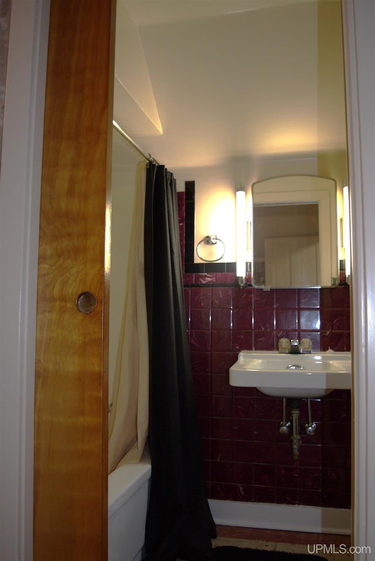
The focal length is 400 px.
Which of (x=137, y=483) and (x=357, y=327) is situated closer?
(x=357, y=327)

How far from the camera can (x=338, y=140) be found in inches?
86.7

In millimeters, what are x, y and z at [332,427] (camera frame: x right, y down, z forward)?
(772, 783, 2150)

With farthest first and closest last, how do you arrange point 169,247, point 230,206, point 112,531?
point 230,206
point 169,247
point 112,531

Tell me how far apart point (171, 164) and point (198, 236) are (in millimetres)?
469

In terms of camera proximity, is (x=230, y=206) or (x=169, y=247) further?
(x=230, y=206)

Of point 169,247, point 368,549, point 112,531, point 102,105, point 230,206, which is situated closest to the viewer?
point 368,549

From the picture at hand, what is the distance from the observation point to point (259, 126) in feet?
7.16

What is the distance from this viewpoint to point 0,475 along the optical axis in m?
0.91

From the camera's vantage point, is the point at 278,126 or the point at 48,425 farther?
the point at 278,126

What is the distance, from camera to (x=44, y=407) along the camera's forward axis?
3.10 feet

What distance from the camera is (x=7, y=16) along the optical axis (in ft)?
3.33

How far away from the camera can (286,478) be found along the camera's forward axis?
2180 mm

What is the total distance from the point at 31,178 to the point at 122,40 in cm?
120

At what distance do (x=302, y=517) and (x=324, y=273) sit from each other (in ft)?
4.28

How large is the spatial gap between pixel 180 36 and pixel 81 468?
5.90 ft

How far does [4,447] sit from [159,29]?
1771 mm

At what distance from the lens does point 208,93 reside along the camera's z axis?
2080mm

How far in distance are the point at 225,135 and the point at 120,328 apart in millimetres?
1323

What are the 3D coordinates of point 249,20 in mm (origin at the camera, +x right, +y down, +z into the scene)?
(267, -1127, 1746)

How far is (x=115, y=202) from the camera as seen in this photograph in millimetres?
2635

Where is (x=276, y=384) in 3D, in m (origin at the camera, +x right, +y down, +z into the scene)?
(0.39, 0.45, 1.76)

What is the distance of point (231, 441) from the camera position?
7.39ft
